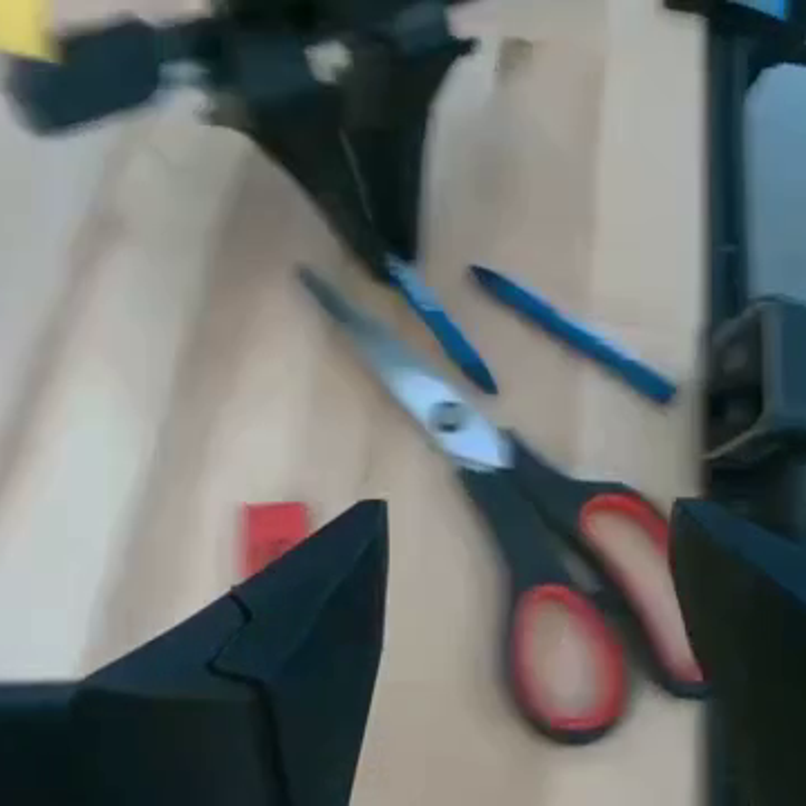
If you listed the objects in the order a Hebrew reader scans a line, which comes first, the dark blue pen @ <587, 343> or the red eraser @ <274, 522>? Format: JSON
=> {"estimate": "the dark blue pen"}
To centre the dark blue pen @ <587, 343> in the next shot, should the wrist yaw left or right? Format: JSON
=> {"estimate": "right"}
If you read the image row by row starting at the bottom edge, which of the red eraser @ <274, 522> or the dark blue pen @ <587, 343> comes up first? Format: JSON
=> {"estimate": "the red eraser"}
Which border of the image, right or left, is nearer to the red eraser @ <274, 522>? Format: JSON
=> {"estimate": "left"}
